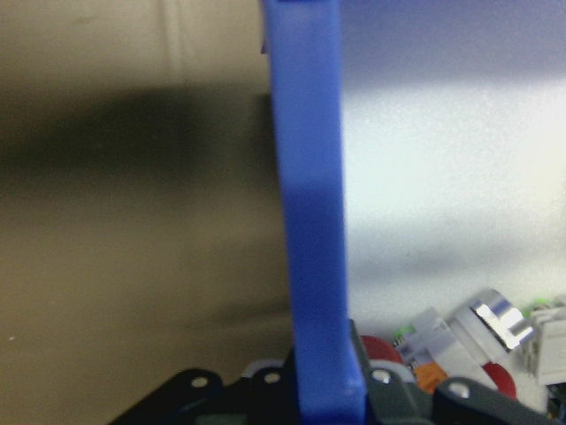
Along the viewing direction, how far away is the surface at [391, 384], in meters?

The camera is 0.109m from the surface at [391, 384].

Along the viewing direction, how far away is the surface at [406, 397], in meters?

The camera is 0.103m from the surface at [406, 397].

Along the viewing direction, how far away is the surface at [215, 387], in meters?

The camera is 0.109m from the surface at [215, 387].

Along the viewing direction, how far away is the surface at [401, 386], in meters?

The camera is 0.108m from the surface at [401, 386].

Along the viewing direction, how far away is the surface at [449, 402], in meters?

The camera is 0.100m from the surface at [449, 402].

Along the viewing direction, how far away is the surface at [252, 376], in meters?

The camera is 0.114m from the surface at [252, 376].

